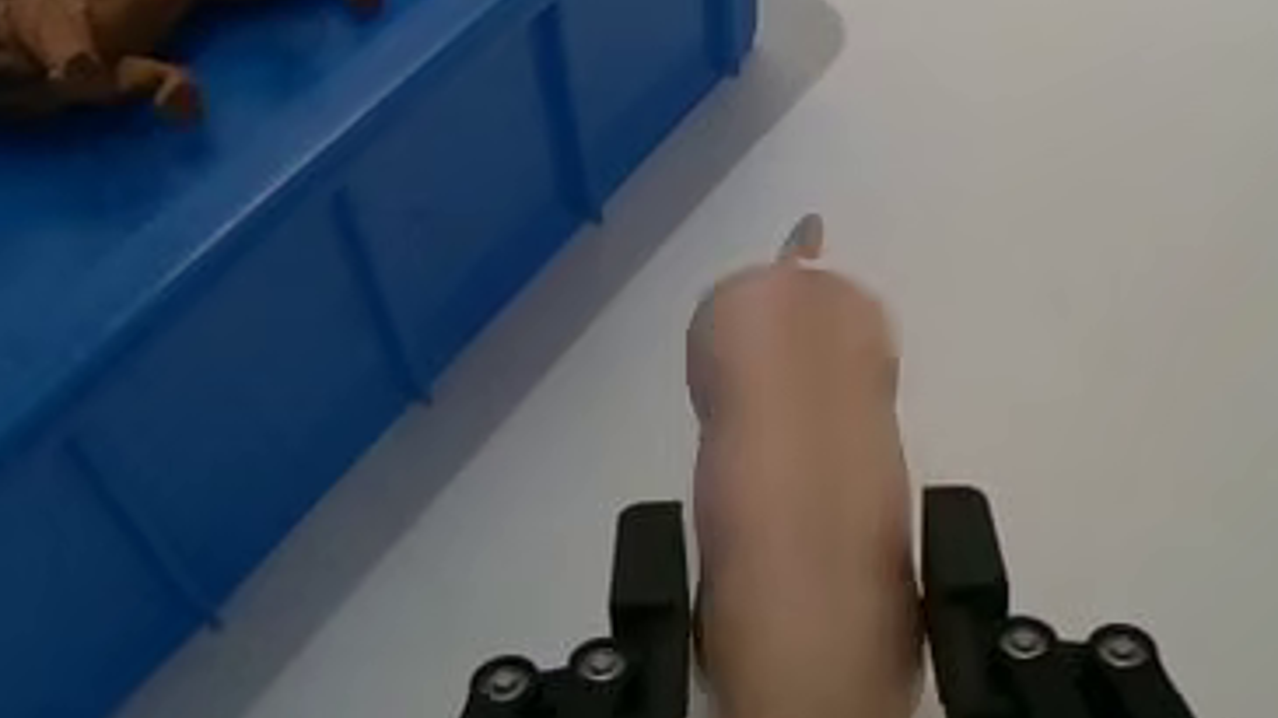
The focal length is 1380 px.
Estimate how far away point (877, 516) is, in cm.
16.9
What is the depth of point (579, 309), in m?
0.25
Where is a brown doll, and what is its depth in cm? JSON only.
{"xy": [57, 8], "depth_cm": 25.7}
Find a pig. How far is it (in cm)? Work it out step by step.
Location: (800, 432)
Edge pixels: (693, 530), (913, 517)
Apparent span = √((913 - 693)² + (530 - 517)²) = 220 px
Real span ≈ 2.7 cm
Distance from the camera = focal length · real span / apparent span = 1380 · 2.7 / 220 = 16.9 cm
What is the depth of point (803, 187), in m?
0.27
